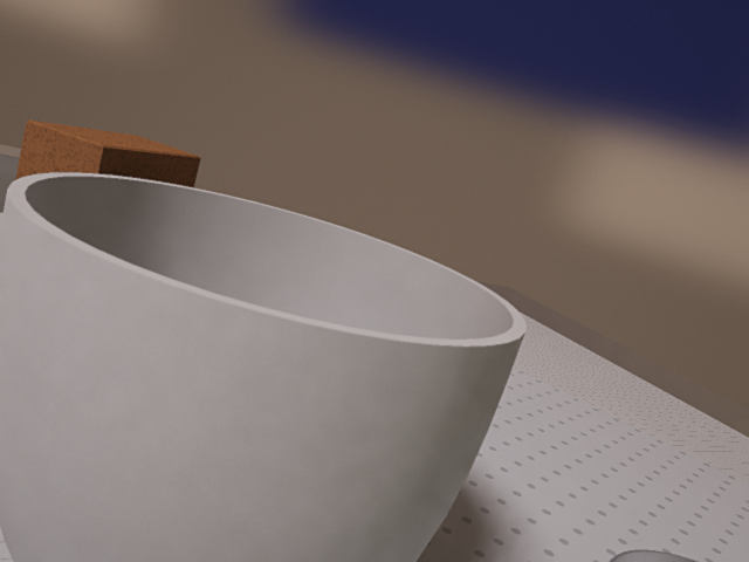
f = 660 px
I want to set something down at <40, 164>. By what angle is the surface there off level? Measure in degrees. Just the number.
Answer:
90
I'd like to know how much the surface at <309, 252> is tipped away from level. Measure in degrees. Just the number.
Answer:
89
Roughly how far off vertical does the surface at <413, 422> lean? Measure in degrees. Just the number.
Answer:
1
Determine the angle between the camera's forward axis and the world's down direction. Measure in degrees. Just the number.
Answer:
78
